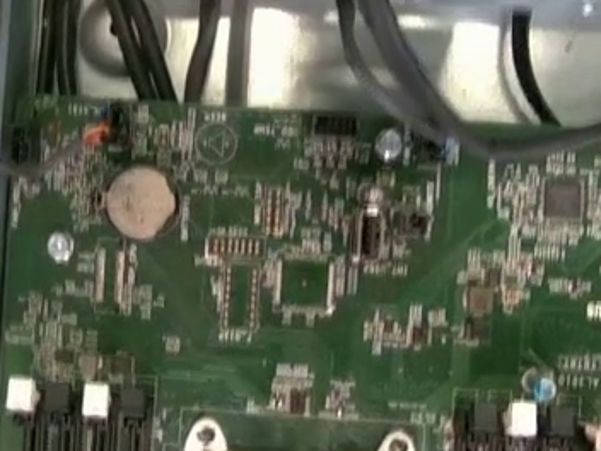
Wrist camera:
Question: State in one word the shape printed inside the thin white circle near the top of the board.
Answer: Triangle

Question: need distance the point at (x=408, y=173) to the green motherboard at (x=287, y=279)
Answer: Best guess: 4.7 cm.

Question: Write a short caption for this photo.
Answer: Green motherboard inside a metal case

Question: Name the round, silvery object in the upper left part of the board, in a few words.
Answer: Coin cell battery

